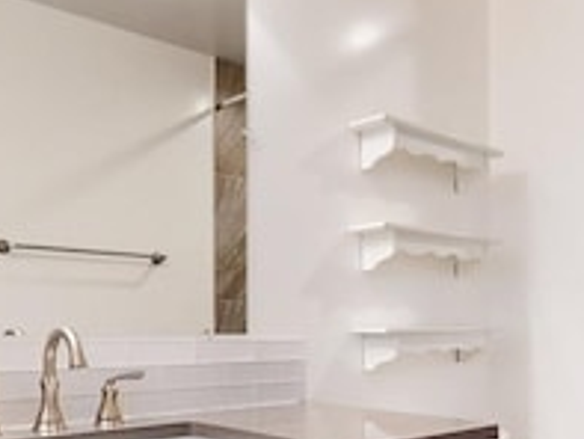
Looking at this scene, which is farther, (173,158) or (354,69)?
(354,69)

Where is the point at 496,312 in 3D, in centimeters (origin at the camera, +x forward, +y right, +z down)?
(231, 65, 30)

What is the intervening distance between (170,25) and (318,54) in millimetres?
395

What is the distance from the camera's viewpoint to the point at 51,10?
1608 millimetres

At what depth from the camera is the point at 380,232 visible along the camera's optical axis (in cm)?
194

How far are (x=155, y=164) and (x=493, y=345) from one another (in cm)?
121

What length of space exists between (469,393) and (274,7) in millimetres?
1211

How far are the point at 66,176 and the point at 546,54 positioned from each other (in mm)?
1475

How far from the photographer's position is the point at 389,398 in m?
2.00

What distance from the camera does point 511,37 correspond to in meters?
2.43

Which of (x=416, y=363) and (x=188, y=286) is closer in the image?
(x=188, y=286)

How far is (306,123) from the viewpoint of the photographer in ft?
6.34

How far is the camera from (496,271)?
233 centimetres

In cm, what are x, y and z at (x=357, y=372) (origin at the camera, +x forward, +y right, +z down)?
(194, 18, 40)

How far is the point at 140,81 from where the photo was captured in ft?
5.59

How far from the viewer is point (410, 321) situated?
209 cm

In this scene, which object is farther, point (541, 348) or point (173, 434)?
point (541, 348)

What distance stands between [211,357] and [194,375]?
6cm

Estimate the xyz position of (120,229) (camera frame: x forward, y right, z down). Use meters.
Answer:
(1.63, -0.34, 0.03)

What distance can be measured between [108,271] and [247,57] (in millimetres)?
601

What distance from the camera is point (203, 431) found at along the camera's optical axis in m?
1.46
